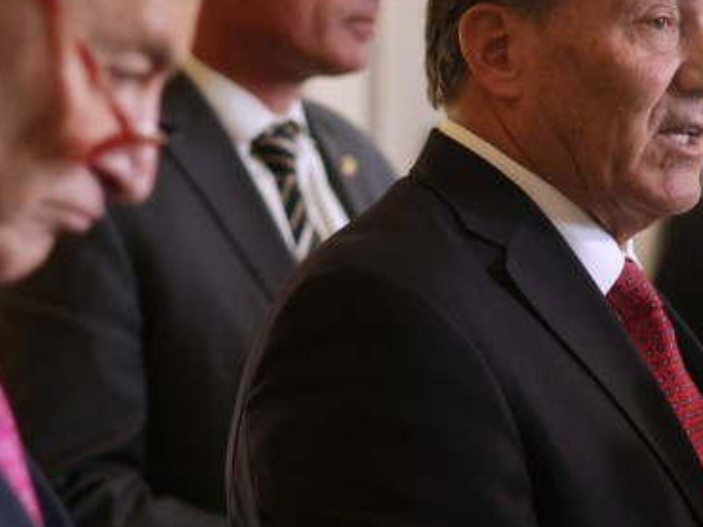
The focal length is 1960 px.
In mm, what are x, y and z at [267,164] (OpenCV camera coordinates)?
(-112, -132, 2632)

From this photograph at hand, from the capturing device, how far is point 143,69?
3.71ft

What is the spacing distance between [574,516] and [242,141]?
1.12 meters

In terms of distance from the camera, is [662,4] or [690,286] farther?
[690,286]

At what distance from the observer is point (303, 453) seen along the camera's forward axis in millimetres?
1567

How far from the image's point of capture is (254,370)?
166cm

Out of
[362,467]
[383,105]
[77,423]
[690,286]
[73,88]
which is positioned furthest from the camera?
[383,105]

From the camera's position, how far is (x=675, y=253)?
111 inches

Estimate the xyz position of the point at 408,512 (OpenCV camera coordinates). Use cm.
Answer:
(4, 20, 153)

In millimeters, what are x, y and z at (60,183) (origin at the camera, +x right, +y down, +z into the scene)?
(-166, -45, 1116)

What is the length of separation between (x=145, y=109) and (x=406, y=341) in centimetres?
49

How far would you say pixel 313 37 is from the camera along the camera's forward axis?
8.63ft

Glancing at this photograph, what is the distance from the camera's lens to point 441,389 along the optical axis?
1.57 metres

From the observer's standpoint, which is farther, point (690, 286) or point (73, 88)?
point (690, 286)

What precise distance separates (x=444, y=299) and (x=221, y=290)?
2.51 feet

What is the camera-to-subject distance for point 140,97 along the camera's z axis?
1.14 metres

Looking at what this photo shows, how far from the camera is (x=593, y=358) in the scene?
1.70 m

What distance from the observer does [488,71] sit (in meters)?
1.82

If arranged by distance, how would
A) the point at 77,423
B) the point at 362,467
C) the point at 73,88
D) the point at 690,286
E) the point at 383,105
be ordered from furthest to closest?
the point at 383,105, the point at 690,286, the point at 77,423, the point at 362,467, the point at 73,88

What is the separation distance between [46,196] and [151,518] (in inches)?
44.8

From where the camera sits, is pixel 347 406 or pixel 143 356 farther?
pixel 143 356

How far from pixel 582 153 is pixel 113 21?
0.78m

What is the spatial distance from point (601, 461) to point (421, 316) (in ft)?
0.67
